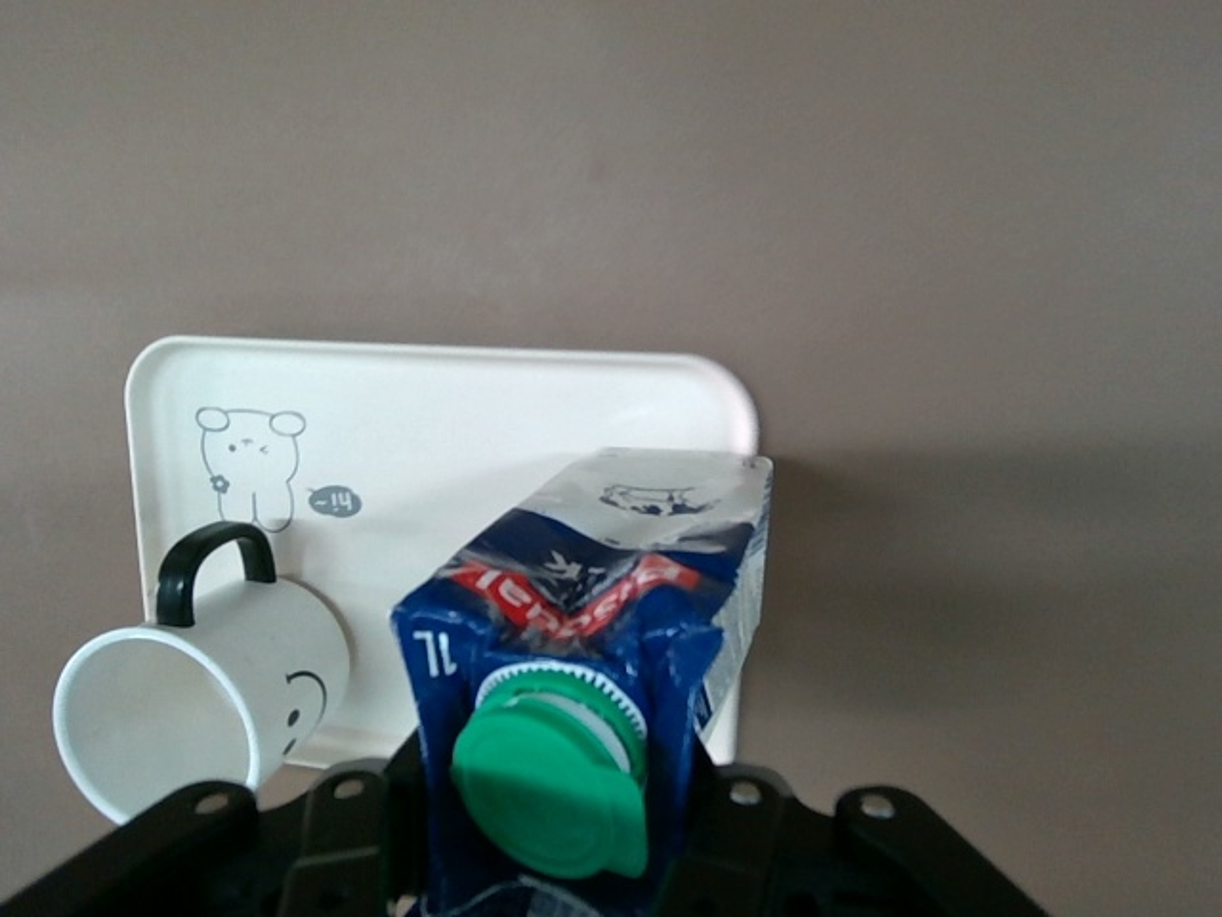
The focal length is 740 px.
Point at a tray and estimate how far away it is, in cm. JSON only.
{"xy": [375, 457], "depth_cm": 36.0}
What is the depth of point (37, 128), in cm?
36.2
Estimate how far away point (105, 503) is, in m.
0.393
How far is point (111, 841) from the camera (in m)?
0.103
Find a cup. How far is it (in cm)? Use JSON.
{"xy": [172, 717], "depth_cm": 34.6}
